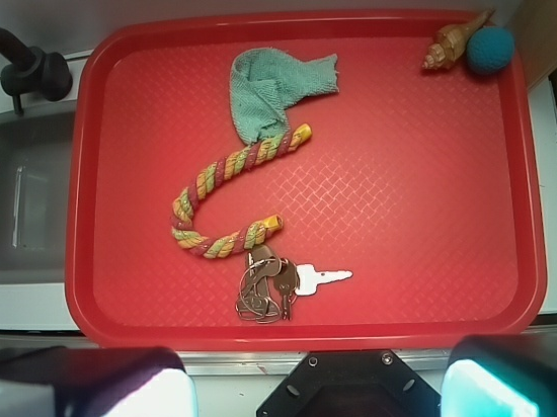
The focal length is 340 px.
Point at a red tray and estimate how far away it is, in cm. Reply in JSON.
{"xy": [433, 202], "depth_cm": 28.7}
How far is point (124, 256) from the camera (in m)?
0.294
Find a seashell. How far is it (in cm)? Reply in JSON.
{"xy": [452, 43], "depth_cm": 27.1}
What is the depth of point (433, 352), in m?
0.280
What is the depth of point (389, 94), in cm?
29.8
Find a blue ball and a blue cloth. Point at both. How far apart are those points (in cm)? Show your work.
Blue ball: at (489, 49), depth ≈ 26.5 cm
Blue cloth: at (270, 86), depth ≈ 28.3 cm
Offset across the image ≈ 18.7 cm
Depth offset = 28.3 - 26.5 = 1.8 cm
Distance = √(offset across the image² + depth offset²) = √(18.7² + 1.8²) = 18.8 cm
